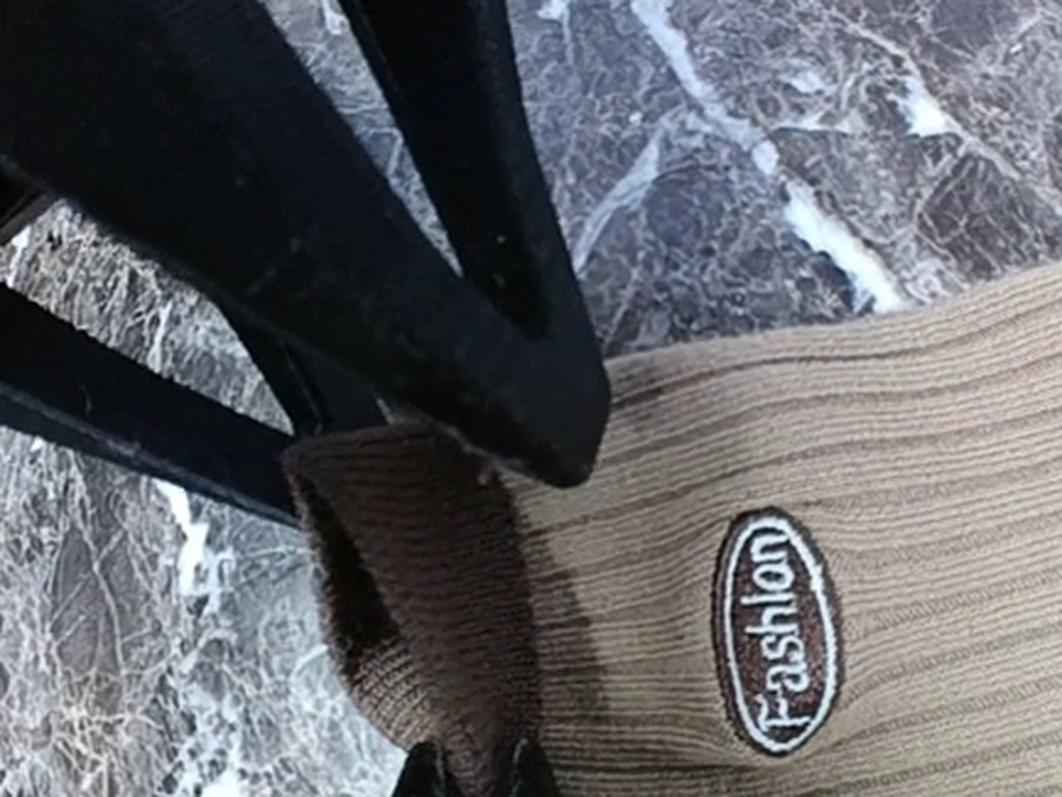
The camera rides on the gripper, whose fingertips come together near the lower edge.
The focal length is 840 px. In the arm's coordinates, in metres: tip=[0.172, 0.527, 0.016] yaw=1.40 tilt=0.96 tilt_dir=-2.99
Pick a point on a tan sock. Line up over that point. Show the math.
Tan sock: at (898, 619)
Where the gripper would land: (477, 779)
Offset right in the picture ≈ 0.051 m
Offset up in the picture ≈ 0.015 m
Picture right, in the arm's axes = (cos(yaw), sin(yaw)) = (cos(1.40), sin(1.40)) = (0.170, 0.985)
Picture up, in the arm's axes = (-sin(yaw), cos(yaw)) = (-0.985, 0.170)
Move = offset right × picture right + offset up × picture up = 0.051 × (0.170, 0.985) + 0.015 × (-0.985, 0.170) = (-0.006, 0.053) m
New position = tip + move = (0.172, 0.527) + (-0.006, 0.053) = (0.166, 0.580) m
Length of the move = √((-0.006)² + 0.053²) = 0.053 m
Lined up before moving (within 0.02 m)? 0.053 ≥ 0.02, so no
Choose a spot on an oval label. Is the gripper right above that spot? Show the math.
Oval label: at (778, 643)
Where the gripper would land: (477, 779)
Offset right in the picture ≈ 0.037 m
Offset up in the picture ≈ 0.015 m
Picture right, in the arm's axes = (cos(yaw), sin(yaw)) = (cos(1.40), sin(1.40)) = (0.170, 0.985)
Picture up, in the arm's axes = (-sin(yaw), cos(yaw)) = (-0.985, 0.170)
Move = offset right × picture right + offset up × picture up = 0.037 × (0.170, 0.985) + 0.015 × (-0.985, 0.170) = (-0.008, 0.039) m
New position = tip + move = (0.172, 0.527) + (-0.008, 0.039) = (0.164, 0.566) m
Length of the move = √((-0.008)² + 0.039²) = 0.040 m
Lined up (within 0.02 m)? 0.040 ≥ 0.02, so no
